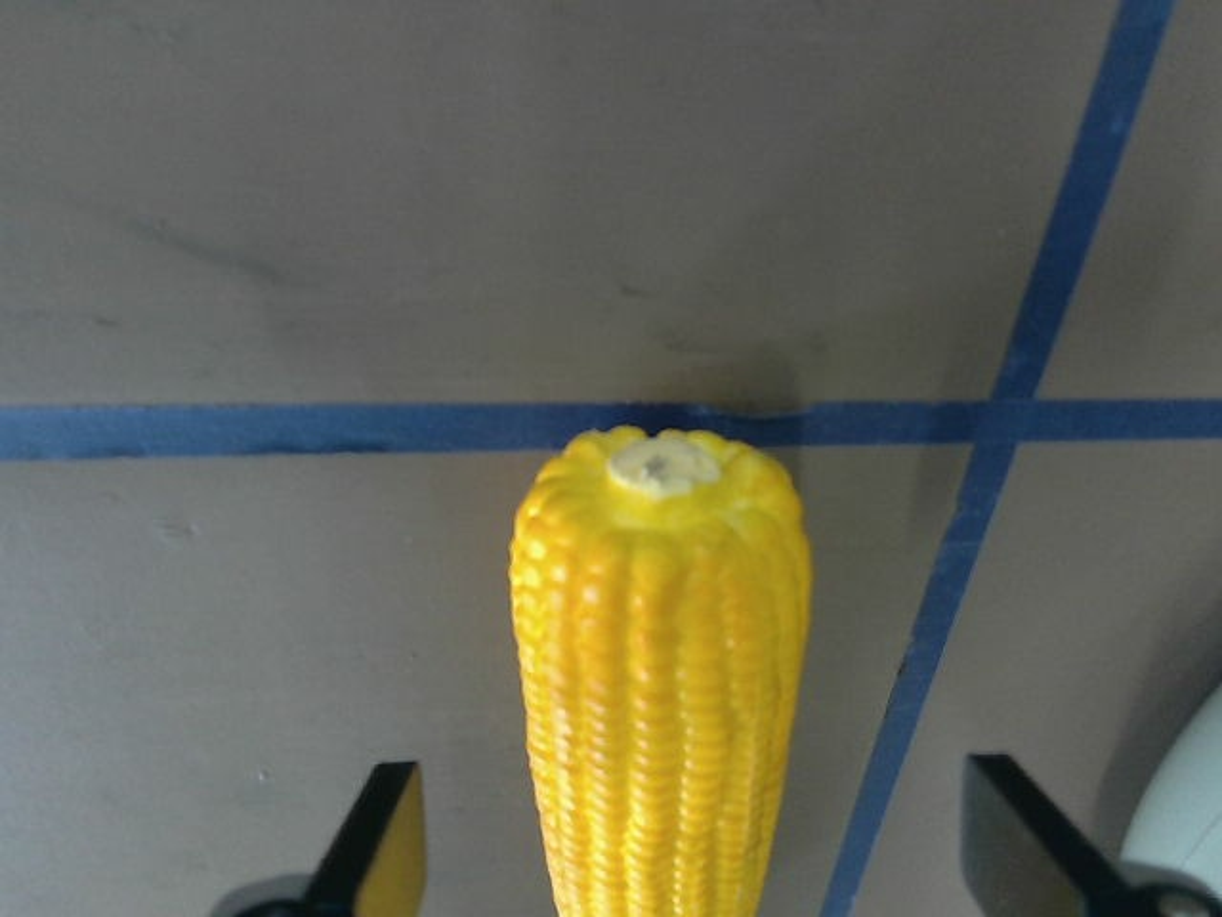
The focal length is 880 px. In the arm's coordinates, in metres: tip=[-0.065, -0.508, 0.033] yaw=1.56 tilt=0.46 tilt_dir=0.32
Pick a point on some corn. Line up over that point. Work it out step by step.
Corn: pixel (659, 554)
Spot straight below the gripper: (684, 778)
Offset right in the picture ~ -0.006 m
Offset up in the picture ~ 0.054 m
Picture right, in the arm's axes = (cos(yaw), sin(yaw)) = (cos(1.56), sin(1.56)) = (0.011, 1.000)
Picture up, in the arm's axes = (-sin(yaw), cos(yaw)) = (-1.000, 0.011)
Move = offset right * picture right + offset up * picture up = -0.006 * (0.011, 1.000) + 0.054 * (-1.000, 0.011) = (-0.054, -0.005) m
Goal = tip + move = (-0.065, -0.508) + (-0.054, -0.005) = (-0.119, -0.513) m
Distance to move = sqrt((-0.054)**2 + (-0.005)**2) = 0.054 m
Already lined up (within 0.02 m)? 0.054 >= 0.02, so no
